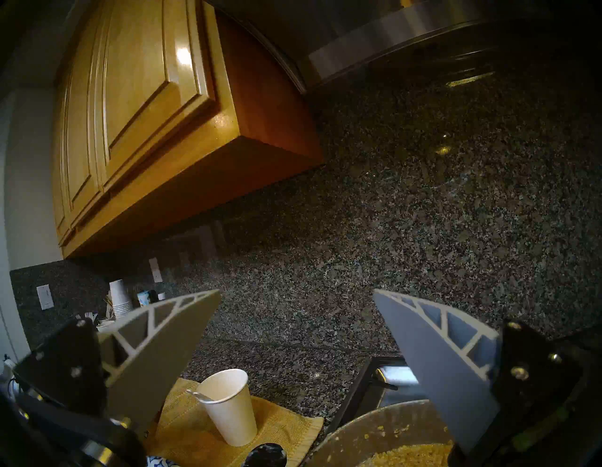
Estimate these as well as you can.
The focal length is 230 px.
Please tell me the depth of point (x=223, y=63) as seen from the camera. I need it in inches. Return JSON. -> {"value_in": 11.0}
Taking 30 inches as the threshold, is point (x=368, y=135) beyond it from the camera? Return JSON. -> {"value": false}
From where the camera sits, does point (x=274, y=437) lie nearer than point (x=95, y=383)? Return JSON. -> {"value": false}
